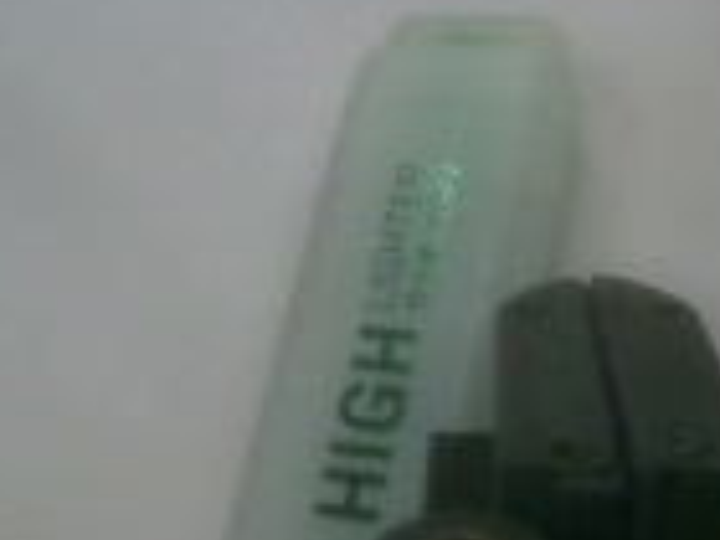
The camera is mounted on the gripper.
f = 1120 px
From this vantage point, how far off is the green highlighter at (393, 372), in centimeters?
Around 9.3 cm.
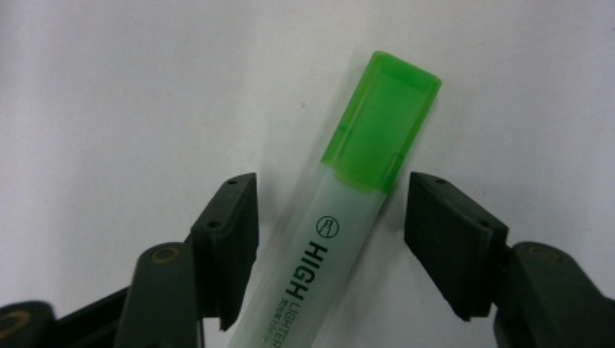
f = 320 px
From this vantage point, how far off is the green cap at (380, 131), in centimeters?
Around 9.9 cm.
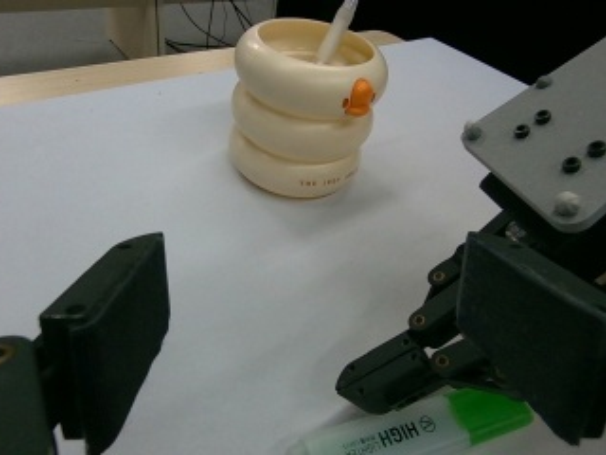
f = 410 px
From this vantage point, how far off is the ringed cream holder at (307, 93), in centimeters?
Around 24.2 cm.
